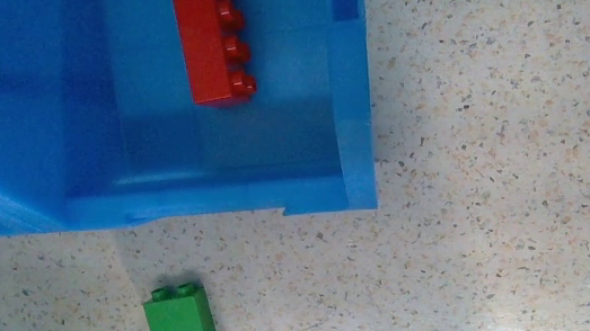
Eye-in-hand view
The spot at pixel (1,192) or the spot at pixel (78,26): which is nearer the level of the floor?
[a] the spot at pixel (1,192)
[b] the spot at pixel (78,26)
[b]
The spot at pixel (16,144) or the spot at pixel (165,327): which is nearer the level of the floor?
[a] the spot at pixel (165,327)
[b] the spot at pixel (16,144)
[a]
